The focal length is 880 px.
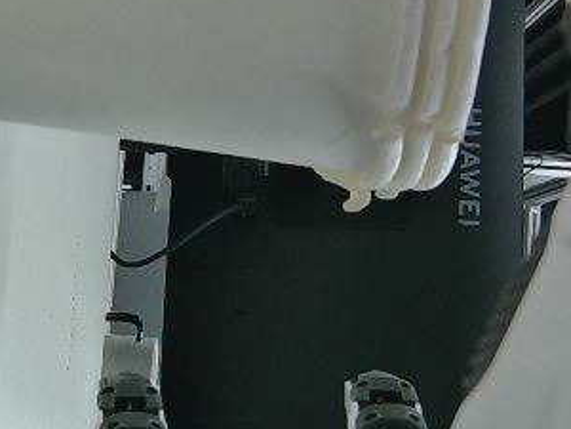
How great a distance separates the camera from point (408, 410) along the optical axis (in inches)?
7.12

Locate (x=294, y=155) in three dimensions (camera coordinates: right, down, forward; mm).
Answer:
(2, -13, 194)

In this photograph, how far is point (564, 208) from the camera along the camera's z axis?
0.317 ft

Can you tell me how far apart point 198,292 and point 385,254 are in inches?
6.75

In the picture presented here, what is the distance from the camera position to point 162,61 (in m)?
0.18

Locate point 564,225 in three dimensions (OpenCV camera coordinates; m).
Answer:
(0.029, 0.001, 0.095)

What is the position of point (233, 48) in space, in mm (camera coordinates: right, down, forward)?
(-11, -33, 177)

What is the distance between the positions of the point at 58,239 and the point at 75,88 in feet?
0.72

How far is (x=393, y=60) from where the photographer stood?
0.17m

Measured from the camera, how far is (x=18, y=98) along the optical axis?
7.47 inches

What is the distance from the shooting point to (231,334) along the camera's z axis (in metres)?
0.80

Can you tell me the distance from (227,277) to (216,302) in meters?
0.03

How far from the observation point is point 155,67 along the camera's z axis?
18.0 centimetres

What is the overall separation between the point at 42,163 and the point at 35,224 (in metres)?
0.03

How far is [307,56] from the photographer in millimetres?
176

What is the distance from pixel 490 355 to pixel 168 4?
10.6 centimetres

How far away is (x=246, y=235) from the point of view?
0.81m
